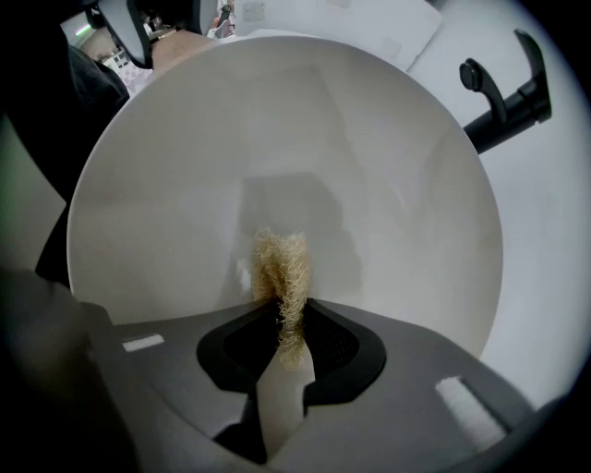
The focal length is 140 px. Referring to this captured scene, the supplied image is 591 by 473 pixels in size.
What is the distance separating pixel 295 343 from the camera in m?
0.088

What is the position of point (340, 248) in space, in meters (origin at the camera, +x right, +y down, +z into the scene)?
(0.038, 0.013, 0.114)

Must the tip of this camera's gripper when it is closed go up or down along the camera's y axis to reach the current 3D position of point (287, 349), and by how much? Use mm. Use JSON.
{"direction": "down", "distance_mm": 36}

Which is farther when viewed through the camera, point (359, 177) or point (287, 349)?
point (359, 177)

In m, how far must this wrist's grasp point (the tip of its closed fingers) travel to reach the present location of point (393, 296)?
0.106

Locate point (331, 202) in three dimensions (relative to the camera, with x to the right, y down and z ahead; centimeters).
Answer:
(3.0, -2.6, 11.4)

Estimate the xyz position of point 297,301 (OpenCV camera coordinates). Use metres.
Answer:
(0.001, 0.045, 0.087)

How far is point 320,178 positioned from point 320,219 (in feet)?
0.115

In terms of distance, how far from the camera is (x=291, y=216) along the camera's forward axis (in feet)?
0.368

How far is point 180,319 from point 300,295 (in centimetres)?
15.2

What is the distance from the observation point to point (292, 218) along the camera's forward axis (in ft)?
0.368

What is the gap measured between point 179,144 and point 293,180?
0.428ft

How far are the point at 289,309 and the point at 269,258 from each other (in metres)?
0.040

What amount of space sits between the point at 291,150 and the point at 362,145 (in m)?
0.070

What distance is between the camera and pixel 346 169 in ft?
0.375

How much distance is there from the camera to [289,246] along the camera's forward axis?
9.6 cm

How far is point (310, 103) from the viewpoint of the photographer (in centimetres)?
11.1

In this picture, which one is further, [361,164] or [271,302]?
[361,164]

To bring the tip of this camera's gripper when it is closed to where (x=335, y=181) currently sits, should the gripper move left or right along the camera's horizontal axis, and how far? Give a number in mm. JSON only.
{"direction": "right", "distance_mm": 42}

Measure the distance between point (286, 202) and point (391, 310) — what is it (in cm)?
14.8

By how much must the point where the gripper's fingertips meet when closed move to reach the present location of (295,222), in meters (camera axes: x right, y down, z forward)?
(0.007, -0.062, 0.006)

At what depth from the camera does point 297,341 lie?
8.9cm

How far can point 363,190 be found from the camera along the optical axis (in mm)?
115

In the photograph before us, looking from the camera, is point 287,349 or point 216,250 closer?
point 287,349

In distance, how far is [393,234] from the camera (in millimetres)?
115
